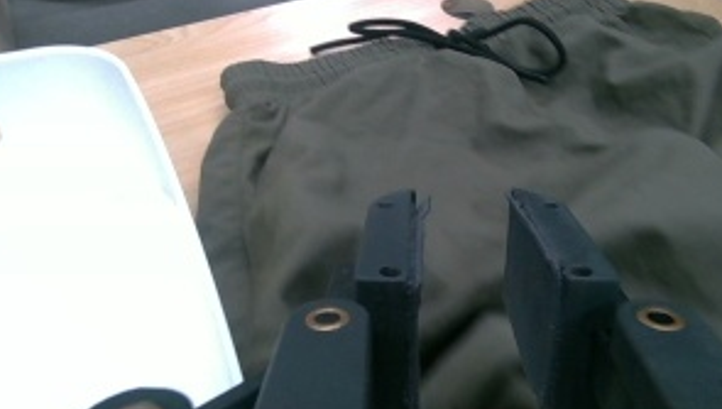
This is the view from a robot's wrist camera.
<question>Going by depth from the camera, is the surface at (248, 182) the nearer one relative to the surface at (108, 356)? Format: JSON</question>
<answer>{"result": false}</answer>
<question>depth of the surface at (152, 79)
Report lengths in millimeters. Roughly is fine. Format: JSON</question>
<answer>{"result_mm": 410}</answer>
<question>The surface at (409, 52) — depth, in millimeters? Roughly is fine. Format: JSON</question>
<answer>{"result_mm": 387}</answer>
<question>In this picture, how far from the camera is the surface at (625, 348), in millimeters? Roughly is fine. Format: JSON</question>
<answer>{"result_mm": 64}</answer>
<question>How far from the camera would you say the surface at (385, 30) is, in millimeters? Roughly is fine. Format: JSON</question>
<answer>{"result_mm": 407}</answer>
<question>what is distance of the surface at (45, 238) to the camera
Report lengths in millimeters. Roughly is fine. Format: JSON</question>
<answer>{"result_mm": 298}</answer>
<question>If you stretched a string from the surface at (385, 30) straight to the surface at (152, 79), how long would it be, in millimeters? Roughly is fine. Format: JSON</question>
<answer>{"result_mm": 178}</answer>
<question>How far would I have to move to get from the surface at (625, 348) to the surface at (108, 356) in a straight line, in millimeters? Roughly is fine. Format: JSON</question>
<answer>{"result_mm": 242}</answer>
